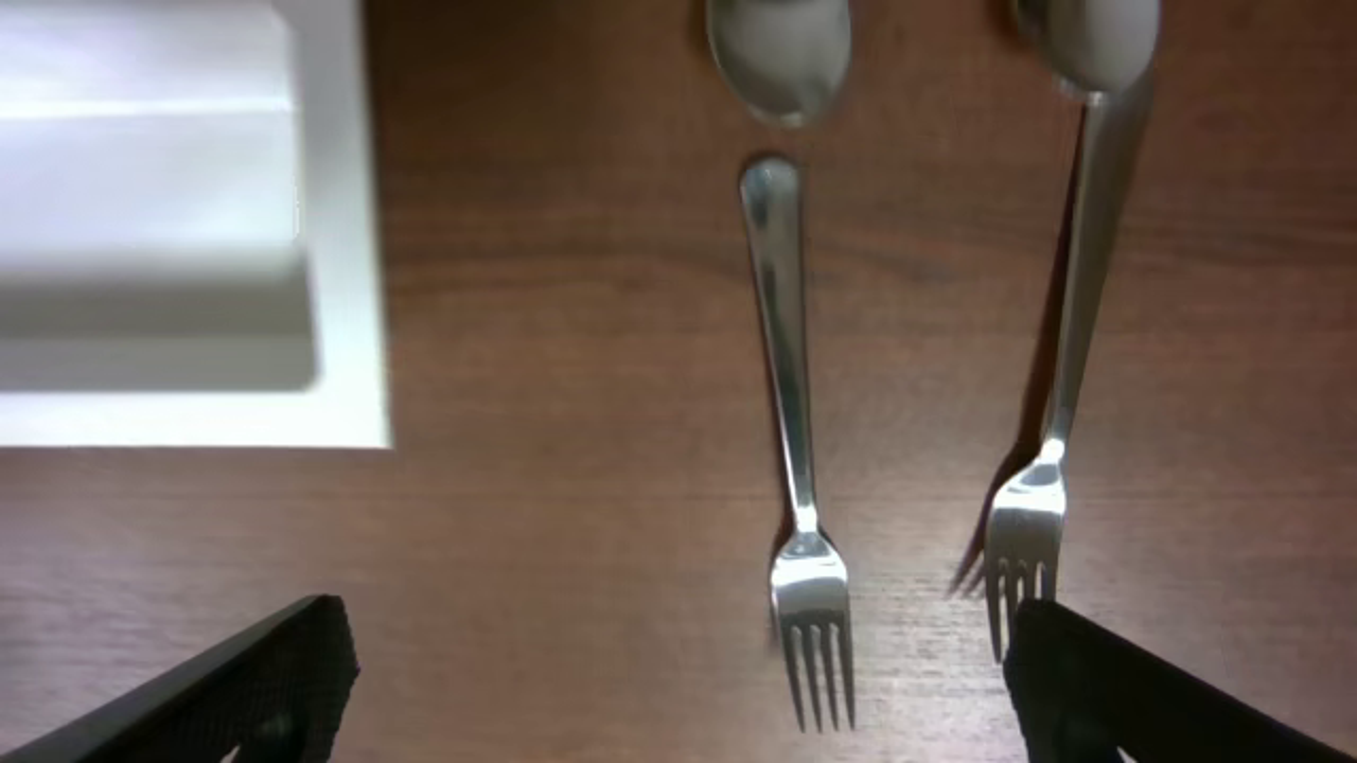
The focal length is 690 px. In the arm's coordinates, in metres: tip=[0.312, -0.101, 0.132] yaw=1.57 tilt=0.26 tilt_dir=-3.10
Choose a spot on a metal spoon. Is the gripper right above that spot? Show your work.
Metal spoon: pixel (779, 41)
Going straight down, the gripper lands at: (679, 411)
Error right in the image ≈ 0.030 m
Error up in the image ≈ 0.116 m
Image right, in the arm's axes = (cos(yaw), sin(yaw)) = (cos(1.57), sin(1.57)) = (0.001, 1.000)
Image up, in the arm's axes = (-sin(yaw), cos(yaw)) = (-1.000, 0.001)
Move = error right × image right + error up × image up = 0.030 × (0.001, 1.000) + 0.116 × (-1.000, 0.001) = (-0.116, 0.030) m
Goal = tip + move = (0.312, -0.101) + (-0.116, 0.030) = (0.196, -0.071) m
Length of the move = √((-0.116)² + 0.030²) = 0.120 m
Lined up (within 0.02 m)? 0.120 ≥ 0.02, so no
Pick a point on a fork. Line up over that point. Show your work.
Fork: pixel (1025, 528)
Going straight down, the gripper lands at: (679, 411)
Error right in the image ≈ 0.120 m
Error up in the image ≈ -0.040 m
Image right, in the arm's axes = (cos(yaw), sin(yaw)) = (cos(1.57), sin(1.57)) = (0.001, 1.000)
Image up, in the arm's axes = (-sin(yaw), cos(yaw)) = (-1.000, 0.001)
Move = error right × image right + error up × image up = 0.120 × (0.001, 1.000) + (-0.040) × (-1.000, 0.001) = (0.040, 0.120) m
Goal = tip + move = (0.312, -0.101) + (0.040, 0.120) = (0.352, 0.019) m
Length of the move = √(0.040² + 0.120²) = 0.126 m
Lined up before the move (within 0.02 m)? 0.126 ≥ 0.02, so no
